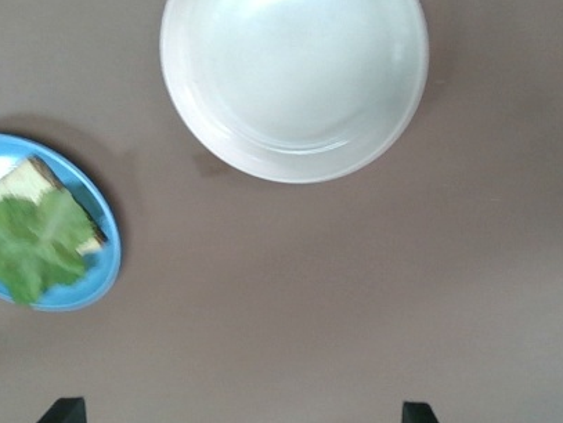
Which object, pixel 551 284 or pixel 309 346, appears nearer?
pixel 551 284

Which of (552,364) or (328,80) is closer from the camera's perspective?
(328,80)

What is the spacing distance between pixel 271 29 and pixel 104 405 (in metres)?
0.523

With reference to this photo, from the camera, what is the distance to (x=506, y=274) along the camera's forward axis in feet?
1.641

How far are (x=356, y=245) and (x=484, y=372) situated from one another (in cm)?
21.0

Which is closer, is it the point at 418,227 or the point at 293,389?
the point at 418,227

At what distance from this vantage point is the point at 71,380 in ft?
2.190

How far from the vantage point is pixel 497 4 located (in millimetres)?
385

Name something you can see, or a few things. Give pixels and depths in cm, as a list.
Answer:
- lettuce (32,242): 52.0 cm

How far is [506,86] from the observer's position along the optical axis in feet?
1.356

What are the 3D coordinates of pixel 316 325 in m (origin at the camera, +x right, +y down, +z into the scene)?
(0.036, 0.121, 0.564)

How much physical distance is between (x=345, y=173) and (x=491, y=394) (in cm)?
32.3

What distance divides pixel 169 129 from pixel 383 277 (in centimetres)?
24.5

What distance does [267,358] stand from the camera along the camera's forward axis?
1.965ft

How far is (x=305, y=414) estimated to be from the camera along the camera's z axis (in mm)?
638

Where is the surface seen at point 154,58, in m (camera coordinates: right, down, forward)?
(-0.105, -0.125, 0.441)

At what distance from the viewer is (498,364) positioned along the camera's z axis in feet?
1.828

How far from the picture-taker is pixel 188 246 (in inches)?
21.03
